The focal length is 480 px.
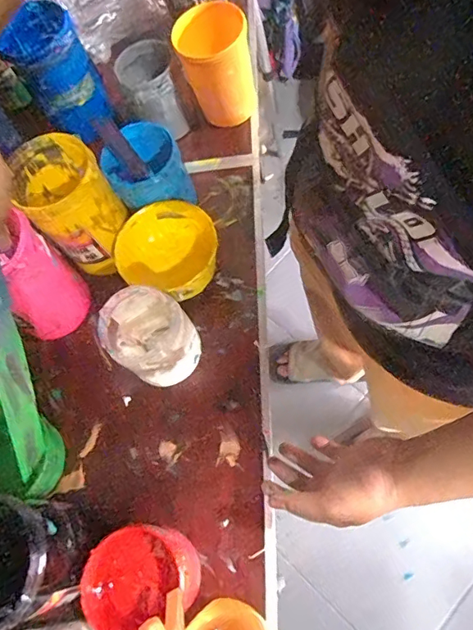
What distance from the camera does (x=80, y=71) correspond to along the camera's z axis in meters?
0.605

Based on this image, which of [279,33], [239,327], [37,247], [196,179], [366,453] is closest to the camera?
[366,453]

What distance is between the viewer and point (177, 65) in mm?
590

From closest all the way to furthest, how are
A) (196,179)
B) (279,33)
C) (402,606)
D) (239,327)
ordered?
(239,327)
(196,179)
(402,606)
(279,33)

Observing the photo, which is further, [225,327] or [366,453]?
[225,327]

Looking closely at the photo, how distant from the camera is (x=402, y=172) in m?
0.223

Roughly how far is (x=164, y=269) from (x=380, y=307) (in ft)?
0.927

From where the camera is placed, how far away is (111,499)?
0.498 meters

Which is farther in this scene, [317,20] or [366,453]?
[317,20]

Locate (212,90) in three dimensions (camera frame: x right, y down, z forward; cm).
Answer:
(-2.8, -26.9, 57.4)

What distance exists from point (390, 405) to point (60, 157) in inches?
19.10

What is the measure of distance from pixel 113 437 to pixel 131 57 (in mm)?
465

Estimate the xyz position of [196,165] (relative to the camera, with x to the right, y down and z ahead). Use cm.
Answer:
(-5.3, -19.7, 63.5)

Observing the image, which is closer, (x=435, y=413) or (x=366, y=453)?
(x=366, y=453)

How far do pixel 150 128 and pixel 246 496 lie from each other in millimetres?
420

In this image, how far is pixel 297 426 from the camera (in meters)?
1.185

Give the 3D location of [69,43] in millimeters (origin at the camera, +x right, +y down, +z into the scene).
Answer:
(-202, -327, 577)

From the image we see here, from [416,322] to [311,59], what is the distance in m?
1.418

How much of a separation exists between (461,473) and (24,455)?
1.217ft

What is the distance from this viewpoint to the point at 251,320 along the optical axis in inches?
21.79

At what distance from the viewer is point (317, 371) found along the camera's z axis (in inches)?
44.03

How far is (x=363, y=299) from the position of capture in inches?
14.47

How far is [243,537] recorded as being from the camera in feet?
1.535
